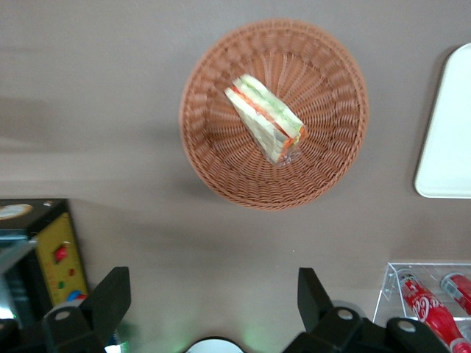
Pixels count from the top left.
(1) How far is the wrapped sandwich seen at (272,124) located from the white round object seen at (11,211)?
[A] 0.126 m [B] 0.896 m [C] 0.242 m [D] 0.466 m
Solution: D
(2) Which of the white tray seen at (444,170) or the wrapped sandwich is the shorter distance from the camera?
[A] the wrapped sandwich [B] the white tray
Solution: A
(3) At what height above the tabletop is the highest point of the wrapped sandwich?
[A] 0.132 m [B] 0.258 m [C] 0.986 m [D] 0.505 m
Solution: A
